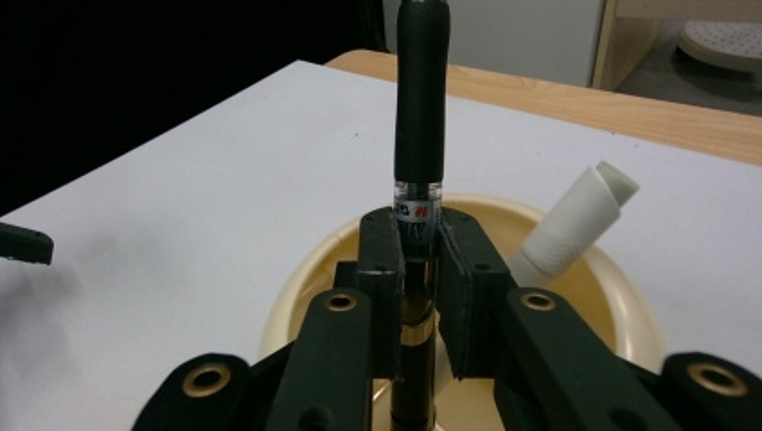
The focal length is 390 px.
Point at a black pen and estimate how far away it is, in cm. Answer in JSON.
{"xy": [419, 115], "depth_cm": 8.7}
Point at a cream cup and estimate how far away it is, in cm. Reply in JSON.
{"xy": [574, 261], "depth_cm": 9.2}
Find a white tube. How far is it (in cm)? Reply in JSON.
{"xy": [574, 223], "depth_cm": 8.8}
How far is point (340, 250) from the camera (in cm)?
11.2
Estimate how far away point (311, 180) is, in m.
0.32
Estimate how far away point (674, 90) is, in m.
1.35
